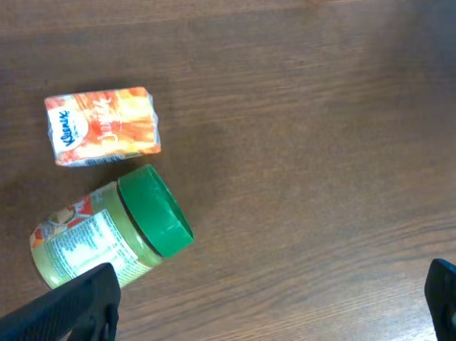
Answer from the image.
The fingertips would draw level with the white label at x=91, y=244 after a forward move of 7cm.
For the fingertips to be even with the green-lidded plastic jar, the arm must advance 8cm.
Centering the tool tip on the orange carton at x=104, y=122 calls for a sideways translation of 13cm to the left.
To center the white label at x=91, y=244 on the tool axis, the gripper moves 11cm to the left and 5cm down.
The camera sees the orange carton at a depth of 24cm.
